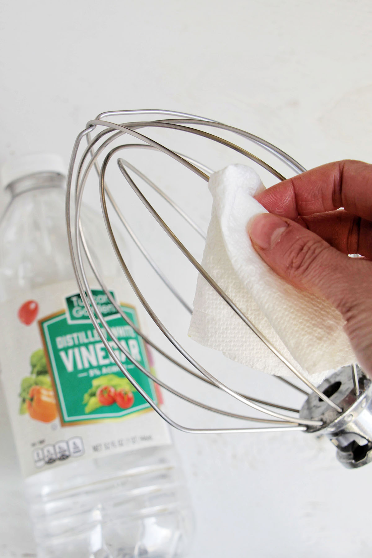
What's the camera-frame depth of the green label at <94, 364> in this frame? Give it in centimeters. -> Looks like 41.8 centimeters.
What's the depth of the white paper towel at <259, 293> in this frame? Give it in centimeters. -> Looks like 31.8 centimeters.
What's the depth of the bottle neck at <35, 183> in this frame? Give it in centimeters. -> Looks like 49.1 centimeters.
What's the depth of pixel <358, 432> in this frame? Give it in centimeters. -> Looks like 36.0 centimeters.
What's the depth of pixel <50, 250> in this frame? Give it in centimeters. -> Looks like 48.3 centimeters.
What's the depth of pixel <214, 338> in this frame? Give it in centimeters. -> Looks like 33.7 centimeters.
